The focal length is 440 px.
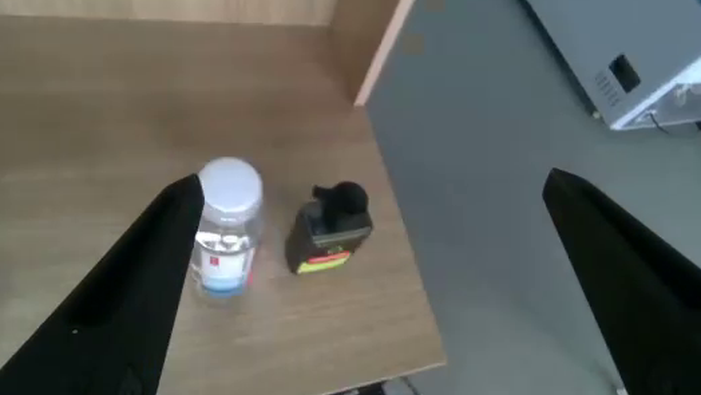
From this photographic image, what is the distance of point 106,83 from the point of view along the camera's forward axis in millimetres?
484

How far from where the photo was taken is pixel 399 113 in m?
1.576

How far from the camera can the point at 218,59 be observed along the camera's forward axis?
54.5 centimetres

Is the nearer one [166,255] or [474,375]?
[166,255]

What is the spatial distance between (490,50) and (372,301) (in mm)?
1672

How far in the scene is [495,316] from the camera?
1.331 m

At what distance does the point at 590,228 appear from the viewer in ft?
0.334

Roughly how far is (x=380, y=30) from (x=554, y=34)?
6.363 ft

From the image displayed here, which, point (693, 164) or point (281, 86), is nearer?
point (281, 86)

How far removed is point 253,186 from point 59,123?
1.019 ft

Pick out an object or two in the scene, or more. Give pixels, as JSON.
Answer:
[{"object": "water bottle", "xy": [228, 230]}]

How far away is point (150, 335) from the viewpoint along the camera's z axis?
0.287ft

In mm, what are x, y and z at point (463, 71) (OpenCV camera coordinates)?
(446, -495, 1762)

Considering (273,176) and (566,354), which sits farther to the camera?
(566,354)

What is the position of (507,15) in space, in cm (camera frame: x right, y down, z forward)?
(70.3, -81.3, 200.5)

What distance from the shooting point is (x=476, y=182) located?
5.049ft

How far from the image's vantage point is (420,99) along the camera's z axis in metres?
1.635

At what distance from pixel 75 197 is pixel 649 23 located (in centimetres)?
201.5
